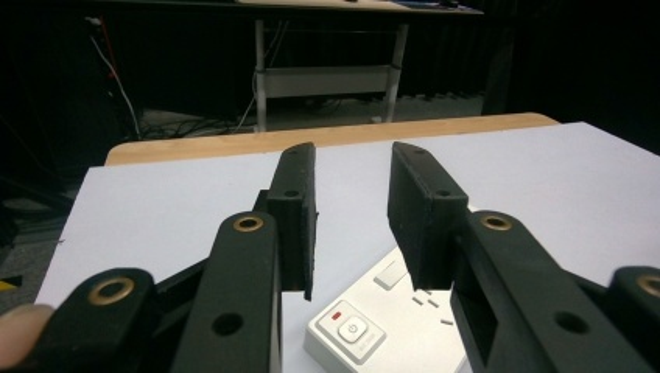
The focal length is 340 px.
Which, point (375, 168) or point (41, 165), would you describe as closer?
point (375, 168)

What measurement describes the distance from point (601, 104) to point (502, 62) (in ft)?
1.855

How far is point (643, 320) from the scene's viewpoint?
55mm

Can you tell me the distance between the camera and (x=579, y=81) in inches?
42.27

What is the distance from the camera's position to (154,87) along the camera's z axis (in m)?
1.892

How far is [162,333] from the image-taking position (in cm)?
6.1

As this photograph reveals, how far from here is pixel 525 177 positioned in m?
0.453

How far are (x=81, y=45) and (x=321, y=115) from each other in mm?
1342

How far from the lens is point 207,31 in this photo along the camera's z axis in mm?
1759

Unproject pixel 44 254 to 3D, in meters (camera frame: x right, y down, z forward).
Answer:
(-0.984, 0.232, 1.153)

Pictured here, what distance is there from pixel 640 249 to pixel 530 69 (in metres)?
1.142

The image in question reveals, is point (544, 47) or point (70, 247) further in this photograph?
point (544, 47)

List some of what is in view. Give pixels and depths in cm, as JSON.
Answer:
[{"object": "switch button", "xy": [354, 330], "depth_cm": 21.6}]

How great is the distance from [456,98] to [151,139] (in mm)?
2376

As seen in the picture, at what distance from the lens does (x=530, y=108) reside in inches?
50.58

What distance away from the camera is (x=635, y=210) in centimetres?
40.6

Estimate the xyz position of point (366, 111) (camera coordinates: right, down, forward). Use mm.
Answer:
(257, -534, 2385)

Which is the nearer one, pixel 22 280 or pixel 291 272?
pixel 291 272
